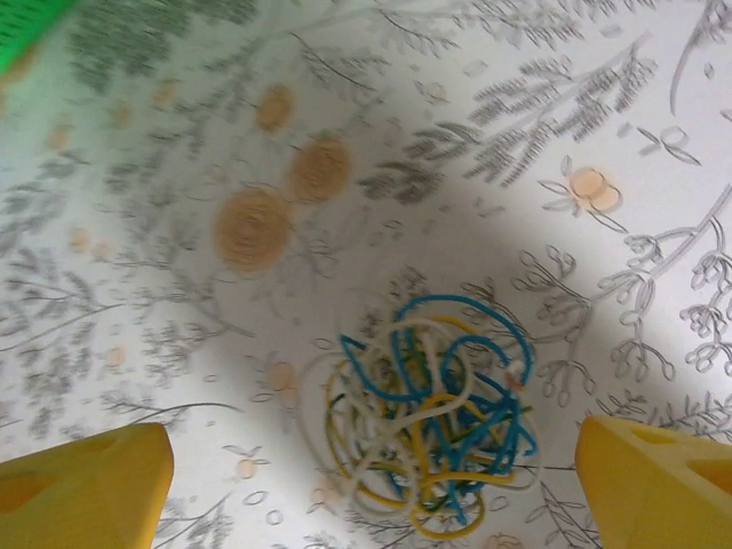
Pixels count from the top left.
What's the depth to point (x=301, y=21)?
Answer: Roughly 7.9in.
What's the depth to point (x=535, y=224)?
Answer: Roughly 6.2in.
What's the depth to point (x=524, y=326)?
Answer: Roughly 6.2in.
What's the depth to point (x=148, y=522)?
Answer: Roughly 3.4in.
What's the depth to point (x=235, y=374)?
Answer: Roughly 7.6in.
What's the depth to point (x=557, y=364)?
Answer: Roughly 6.0in.
